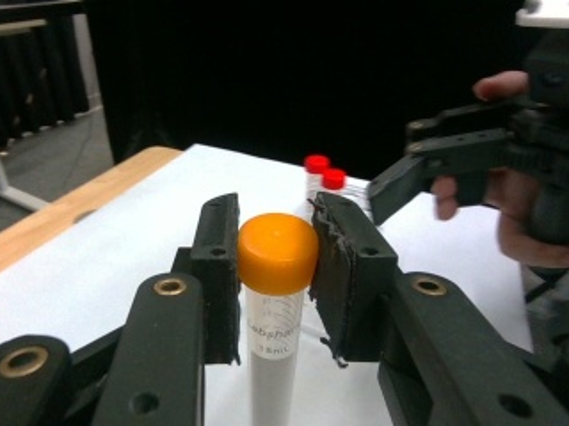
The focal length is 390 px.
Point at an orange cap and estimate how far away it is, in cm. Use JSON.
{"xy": [278, 242], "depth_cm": 8.6}
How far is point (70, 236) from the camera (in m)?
0.47
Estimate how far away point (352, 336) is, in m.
0.08
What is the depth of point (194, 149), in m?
0.68
